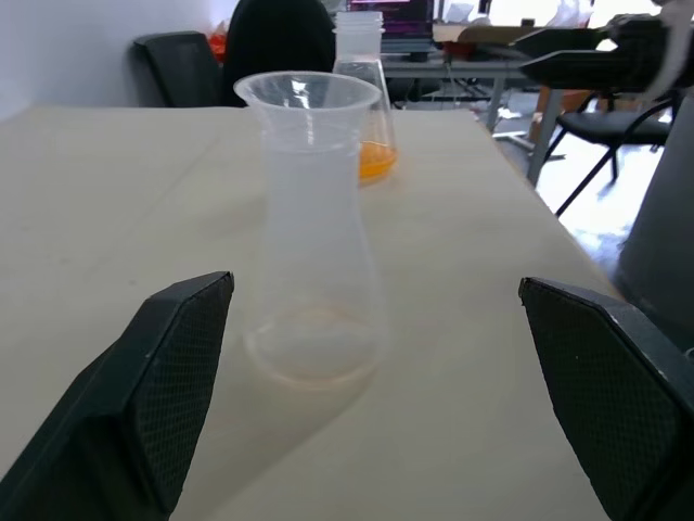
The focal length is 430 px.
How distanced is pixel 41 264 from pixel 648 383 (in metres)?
0.378

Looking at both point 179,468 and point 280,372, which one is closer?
point 179,468

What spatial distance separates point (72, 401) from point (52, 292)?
285mm

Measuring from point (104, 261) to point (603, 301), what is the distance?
0.339m

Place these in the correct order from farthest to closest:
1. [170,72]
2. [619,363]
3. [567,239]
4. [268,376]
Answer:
[170,72] > [567,239] > [268,376] > [619,363]

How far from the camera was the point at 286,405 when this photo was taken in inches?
8.15

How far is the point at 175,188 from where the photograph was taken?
1.455 ft

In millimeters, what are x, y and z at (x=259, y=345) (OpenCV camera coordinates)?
(-48, 46, 237)

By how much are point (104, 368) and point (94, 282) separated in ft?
0.912

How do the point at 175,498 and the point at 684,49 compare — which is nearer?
the point at 175,498

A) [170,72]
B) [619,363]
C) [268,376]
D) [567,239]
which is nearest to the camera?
[619,363]

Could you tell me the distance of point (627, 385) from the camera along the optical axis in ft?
0.214

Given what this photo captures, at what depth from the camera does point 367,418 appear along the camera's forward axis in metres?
0.202

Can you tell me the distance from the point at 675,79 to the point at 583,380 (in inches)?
11.36

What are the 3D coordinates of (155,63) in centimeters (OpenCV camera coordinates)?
(-40.2, -41.9, 88.9)

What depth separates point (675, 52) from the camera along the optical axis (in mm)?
264

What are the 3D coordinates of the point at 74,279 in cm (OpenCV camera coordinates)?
(-19.5, 1.2, 30.3)

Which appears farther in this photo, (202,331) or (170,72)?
(170,72)

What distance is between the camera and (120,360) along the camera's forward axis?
0.061 m

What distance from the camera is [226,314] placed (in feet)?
0.318

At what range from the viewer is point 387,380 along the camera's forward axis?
0.221 meters

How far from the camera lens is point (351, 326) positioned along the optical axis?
0.821 feet
